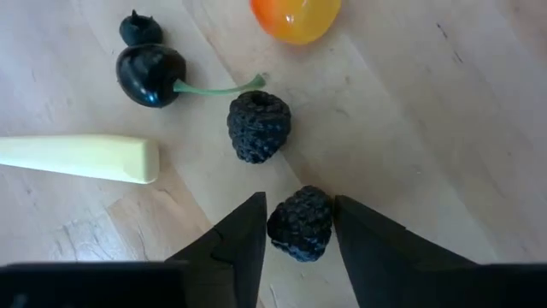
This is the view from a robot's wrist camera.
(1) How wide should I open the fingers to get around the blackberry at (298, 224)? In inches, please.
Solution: Best guess: 0.8 in.
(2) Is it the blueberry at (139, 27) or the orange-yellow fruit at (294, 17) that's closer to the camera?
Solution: The orange-yellow fruit, by the look of it.
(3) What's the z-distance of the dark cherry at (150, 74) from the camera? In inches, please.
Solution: Maybe 4.0 in.
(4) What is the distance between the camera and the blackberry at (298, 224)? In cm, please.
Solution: About 9.3 cm.
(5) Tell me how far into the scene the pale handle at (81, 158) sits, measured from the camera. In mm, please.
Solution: Looks like 117 mm.
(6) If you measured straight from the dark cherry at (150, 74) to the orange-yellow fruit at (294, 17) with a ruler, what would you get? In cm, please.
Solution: ~5.5 cm
